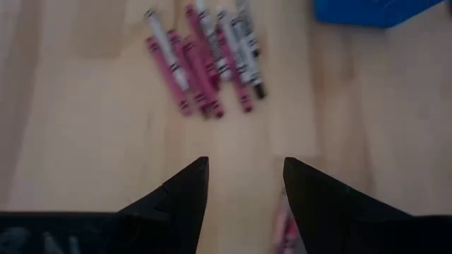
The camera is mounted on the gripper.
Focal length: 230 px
[request] If the pink crayon at (282,229) drifted to the left in the image and the crayons at (205,59) didn't move, would the two get closer horizontally?
[reply] yes
[request] After an up-down flip of the picture, where would the pink crayon at (282,229) sit relative to the crayons at (205,59): right or left?
[reply] right
[request] If you index the photo as a matrix with rows counted from the top, does the crayons at (205,59) sit in an earlier row than the pink crayon at (282,229)?
[reply] yes
